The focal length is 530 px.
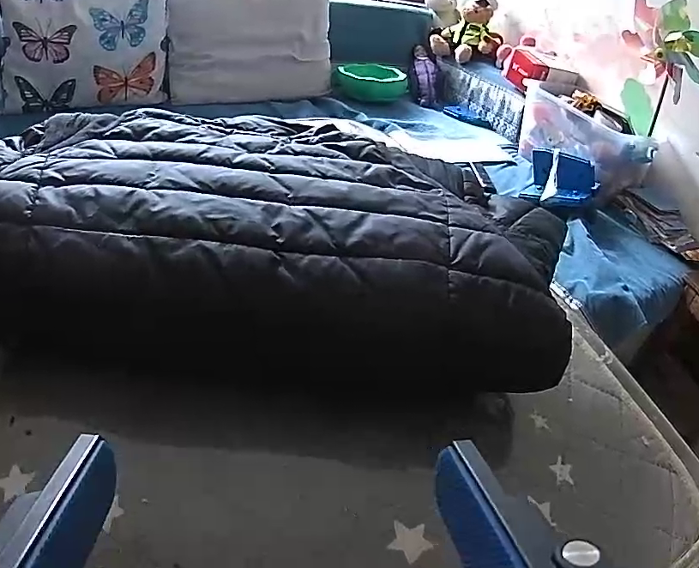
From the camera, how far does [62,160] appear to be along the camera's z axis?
1.057ft

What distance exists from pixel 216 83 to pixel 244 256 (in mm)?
1541

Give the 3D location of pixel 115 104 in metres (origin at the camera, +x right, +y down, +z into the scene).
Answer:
(-0.737, -0.588, 1.494)

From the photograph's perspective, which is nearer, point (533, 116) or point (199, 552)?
point (199, 552)

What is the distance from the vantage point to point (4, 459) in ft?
0.729

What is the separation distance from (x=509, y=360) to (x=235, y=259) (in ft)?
0.542

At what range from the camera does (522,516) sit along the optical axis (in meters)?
0.087

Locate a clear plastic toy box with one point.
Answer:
(580, 137)

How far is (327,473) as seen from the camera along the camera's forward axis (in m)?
0.265

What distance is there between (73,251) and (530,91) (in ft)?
5.119

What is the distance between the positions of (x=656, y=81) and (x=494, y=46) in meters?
0.786

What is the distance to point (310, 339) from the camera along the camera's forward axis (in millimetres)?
279

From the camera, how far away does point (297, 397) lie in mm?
303

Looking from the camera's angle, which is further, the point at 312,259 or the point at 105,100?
the point at 105,100

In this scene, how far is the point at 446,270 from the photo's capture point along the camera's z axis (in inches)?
11.67

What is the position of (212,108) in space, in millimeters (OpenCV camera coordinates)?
(-436, -577, 1603)

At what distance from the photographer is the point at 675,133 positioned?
4.151 ft

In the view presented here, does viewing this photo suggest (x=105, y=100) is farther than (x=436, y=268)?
Yes
